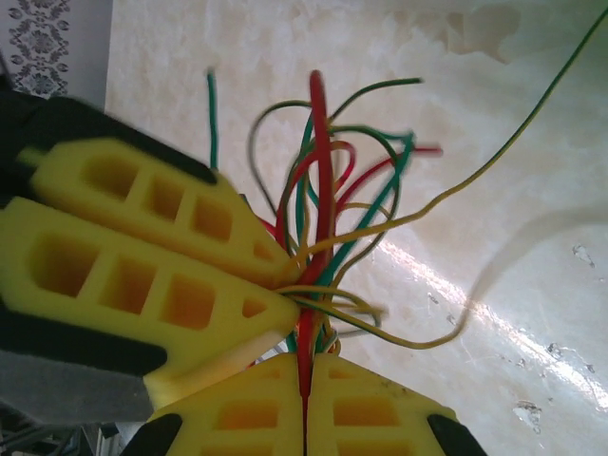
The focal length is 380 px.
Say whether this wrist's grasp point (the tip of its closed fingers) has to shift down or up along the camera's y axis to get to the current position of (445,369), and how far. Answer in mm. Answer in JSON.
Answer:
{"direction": "down", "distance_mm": 53}

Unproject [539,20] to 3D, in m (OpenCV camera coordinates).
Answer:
(0.116, -0.105, 0.183)

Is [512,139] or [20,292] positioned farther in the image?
[512,139]

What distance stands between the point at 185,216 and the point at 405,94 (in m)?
0.196

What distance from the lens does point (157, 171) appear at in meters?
0.085

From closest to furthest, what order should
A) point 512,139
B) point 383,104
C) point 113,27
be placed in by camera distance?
point 512,139 < point 383,104 < point 113,27

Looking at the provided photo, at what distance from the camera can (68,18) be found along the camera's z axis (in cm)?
53.9

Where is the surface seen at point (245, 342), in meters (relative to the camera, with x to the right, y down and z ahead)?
(-0.012, 0.022, 0.076)

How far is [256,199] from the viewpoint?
1.145 feet

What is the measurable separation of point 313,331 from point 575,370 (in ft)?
0.577

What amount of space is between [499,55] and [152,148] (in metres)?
0.192

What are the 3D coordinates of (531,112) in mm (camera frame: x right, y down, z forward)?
(117, -61, 190)

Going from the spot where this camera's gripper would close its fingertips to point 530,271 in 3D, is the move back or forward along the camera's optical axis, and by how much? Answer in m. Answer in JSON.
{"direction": "forward", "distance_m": 0.106}

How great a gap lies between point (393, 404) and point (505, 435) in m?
0.204

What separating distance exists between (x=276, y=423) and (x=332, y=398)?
1.2 centimetres

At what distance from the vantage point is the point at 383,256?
10.31 inches

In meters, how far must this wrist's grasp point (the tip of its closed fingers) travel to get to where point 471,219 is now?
0.163

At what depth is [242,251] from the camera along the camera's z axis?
8.7 cm

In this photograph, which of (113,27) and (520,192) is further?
(113,27)

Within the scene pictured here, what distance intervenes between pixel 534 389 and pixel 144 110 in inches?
19.70

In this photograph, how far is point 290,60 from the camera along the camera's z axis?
29.9 cm

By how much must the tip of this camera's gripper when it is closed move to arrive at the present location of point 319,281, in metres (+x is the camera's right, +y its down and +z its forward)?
(0.003, -0.023, 0.001)

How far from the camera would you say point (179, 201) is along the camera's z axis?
0.090m

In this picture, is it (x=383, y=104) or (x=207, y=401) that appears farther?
(x=383, y=104)

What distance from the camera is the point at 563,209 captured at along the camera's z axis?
0.609 feet

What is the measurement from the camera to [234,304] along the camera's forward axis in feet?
0.258

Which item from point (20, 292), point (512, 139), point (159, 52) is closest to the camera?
point (20, 292)
